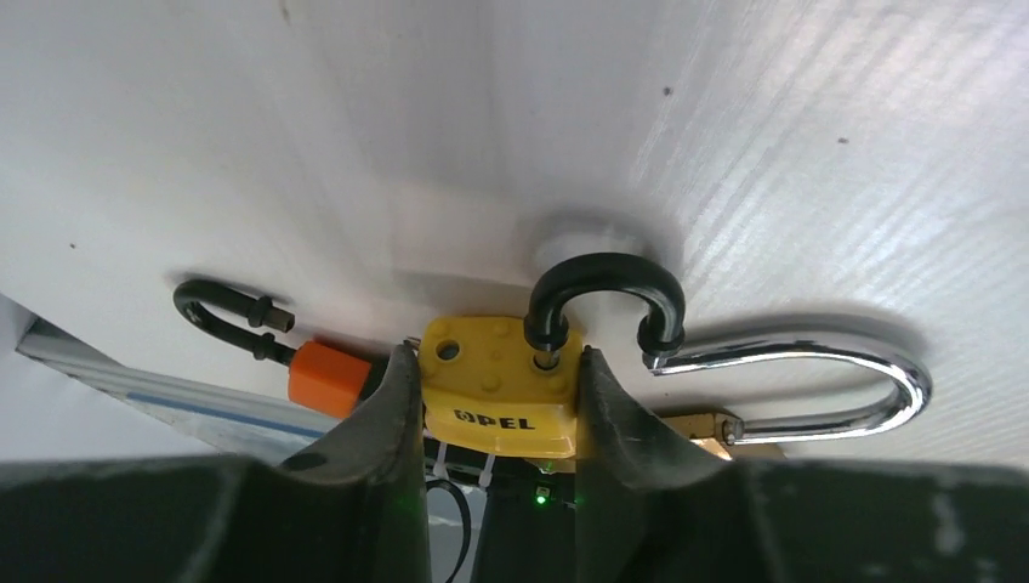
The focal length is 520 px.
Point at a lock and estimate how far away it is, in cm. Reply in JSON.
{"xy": [498, 400], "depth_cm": 13.3}
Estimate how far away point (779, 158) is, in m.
0.084
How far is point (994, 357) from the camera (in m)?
0.122
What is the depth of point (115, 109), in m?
0.105
